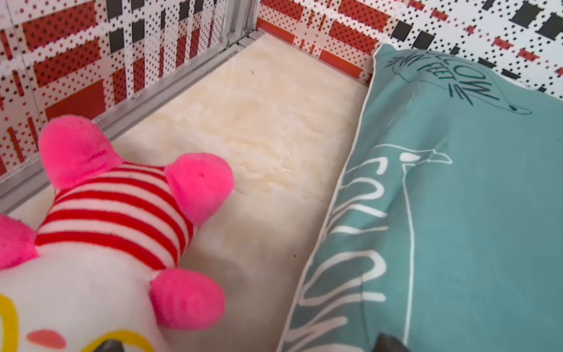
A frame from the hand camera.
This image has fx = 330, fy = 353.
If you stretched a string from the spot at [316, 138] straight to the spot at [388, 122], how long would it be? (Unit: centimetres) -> 9.2
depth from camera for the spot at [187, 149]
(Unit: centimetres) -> 31.0
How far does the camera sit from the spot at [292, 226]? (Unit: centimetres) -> 28.2
